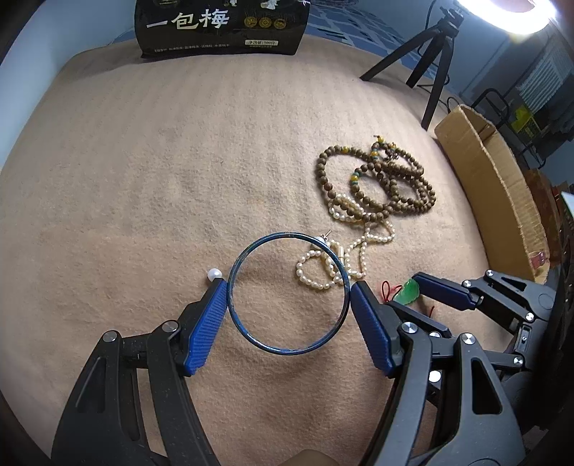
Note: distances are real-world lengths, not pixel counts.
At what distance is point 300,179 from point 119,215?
5.56 inches

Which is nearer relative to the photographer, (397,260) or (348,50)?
(397,260)

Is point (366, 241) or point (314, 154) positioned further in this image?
point (314, 154)

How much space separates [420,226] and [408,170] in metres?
0.055

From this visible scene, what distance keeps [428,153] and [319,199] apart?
17.9 cm

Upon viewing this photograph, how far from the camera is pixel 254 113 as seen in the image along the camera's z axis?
0.187m

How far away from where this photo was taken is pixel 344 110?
216 millimetres

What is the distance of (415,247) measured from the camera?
0.546 feet

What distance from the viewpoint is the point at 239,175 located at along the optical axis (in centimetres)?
15.8

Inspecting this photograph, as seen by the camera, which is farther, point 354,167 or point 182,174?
point 354,167

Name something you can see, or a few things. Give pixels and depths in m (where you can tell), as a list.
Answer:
- cloth (143,179): 0.141 m
- cardboard box (494,179)
- pendant (407,291): 0.144 m
- thin blue bangle (250,340)
- loose pearl (213,275)
- black tripod (430,60)

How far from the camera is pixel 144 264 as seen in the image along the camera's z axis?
0.395 feet

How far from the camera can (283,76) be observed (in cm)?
22.1

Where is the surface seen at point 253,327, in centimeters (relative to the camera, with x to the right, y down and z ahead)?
(-2.1, 6.1, 12.2)

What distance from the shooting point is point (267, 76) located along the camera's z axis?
216mm

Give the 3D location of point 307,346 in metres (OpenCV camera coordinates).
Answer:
(0.012, 0.075, 0.123)

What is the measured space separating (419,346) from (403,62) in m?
0.626

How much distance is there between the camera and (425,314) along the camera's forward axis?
14.5 cm
